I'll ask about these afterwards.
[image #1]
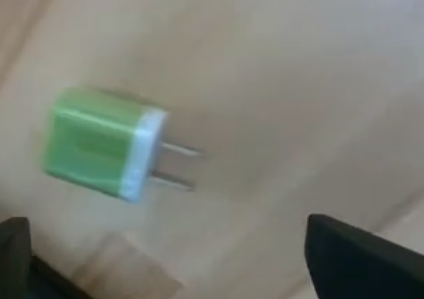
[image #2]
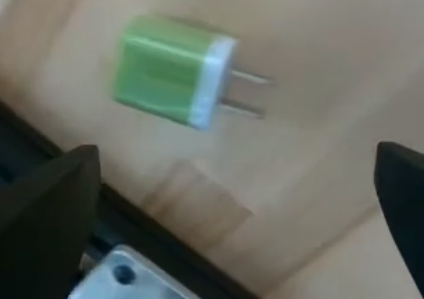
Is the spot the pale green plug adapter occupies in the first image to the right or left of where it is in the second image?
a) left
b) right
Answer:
a
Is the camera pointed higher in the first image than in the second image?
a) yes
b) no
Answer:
a
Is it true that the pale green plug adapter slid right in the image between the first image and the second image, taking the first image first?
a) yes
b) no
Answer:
a
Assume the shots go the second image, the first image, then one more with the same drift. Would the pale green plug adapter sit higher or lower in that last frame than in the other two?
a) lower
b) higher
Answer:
a
